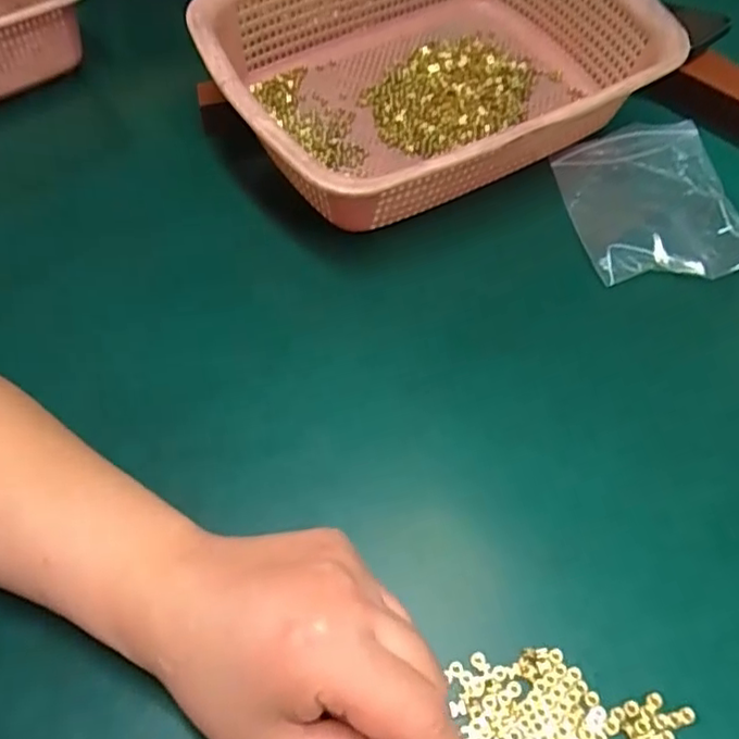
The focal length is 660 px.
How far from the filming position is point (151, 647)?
23.4cm

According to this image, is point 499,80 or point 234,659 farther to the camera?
point 499,80

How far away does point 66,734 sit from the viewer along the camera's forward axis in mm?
256

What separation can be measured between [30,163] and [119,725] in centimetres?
55.3

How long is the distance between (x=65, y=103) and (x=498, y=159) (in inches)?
16.02

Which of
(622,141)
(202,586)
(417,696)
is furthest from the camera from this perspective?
(622,141)

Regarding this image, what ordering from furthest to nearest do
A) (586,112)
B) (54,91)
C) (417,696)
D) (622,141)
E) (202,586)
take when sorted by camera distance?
(54,91), (622,141), (586,112), (202,586), (417,696)

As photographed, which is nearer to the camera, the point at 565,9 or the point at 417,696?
the point at 417,696

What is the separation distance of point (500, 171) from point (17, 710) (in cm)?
39.7

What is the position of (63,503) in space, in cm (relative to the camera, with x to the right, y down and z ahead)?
(-12.0, 5.2, 25.9)

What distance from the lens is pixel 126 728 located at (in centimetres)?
25.8

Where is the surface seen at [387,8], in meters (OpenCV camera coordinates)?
(0.014, -0.292, 0.523)

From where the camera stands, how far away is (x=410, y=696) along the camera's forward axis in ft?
0.689

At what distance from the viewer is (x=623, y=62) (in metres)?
0.488

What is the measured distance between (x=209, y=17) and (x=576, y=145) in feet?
0.904

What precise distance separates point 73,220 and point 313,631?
60.9 cm

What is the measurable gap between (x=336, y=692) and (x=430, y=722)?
3.0 centimetres

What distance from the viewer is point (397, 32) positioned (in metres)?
0.545

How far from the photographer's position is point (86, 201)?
2.195 ft

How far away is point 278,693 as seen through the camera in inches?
8.33

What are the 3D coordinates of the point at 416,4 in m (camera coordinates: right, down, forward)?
(0.039, -0.300, 0.533)

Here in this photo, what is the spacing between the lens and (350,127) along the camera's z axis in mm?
481

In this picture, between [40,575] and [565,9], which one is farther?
[565,9]
